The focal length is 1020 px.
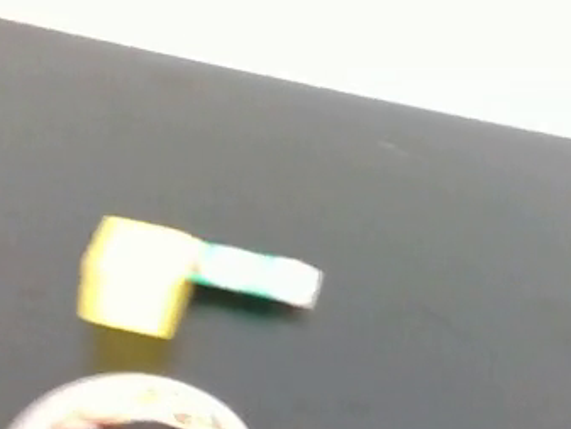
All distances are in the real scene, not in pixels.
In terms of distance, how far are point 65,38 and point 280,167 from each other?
7.32 inches

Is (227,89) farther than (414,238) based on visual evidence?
Yes

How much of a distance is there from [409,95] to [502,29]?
80 millimetres

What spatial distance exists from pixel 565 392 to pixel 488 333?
1.98 inches

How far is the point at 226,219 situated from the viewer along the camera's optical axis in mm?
572

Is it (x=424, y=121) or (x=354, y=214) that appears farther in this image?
(x=424, y=121)

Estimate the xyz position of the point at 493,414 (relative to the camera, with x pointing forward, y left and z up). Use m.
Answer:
(0.483, -0.100, -0.096)

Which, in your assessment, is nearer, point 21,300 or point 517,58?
point 21,300

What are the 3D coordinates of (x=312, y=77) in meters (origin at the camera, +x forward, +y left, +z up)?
(0.733, -0.019, 0.097)

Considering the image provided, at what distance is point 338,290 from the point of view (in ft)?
1.766

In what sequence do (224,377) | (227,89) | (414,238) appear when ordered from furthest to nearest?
1. (227,89)
2. (414,238)
3. (224,377)

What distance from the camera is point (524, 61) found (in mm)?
707

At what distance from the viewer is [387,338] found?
51.3cm

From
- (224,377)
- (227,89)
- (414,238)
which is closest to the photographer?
(224,377)

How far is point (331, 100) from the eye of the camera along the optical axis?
27.33 inches

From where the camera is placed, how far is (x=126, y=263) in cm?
47.8

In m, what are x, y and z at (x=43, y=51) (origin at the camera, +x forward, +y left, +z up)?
(0.682, 0.156, 0.105)

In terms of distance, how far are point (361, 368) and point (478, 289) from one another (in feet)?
0.330

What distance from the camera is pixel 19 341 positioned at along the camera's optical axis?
0.474m

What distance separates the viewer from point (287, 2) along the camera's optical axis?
0.704m

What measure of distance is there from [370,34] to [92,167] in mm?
227

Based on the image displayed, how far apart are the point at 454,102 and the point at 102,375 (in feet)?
1.205

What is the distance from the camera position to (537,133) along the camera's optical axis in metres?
0.704
